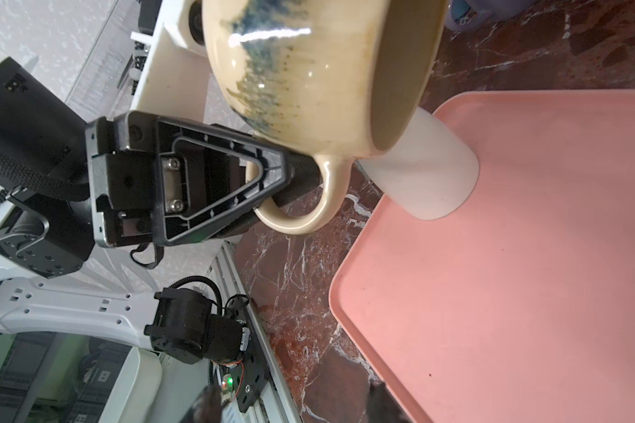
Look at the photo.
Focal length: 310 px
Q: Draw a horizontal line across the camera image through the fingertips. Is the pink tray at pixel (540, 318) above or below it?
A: Above
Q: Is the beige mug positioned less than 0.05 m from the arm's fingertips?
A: No
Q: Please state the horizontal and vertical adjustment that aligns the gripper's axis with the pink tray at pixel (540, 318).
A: 0.170 m to the right, 0.061 m down
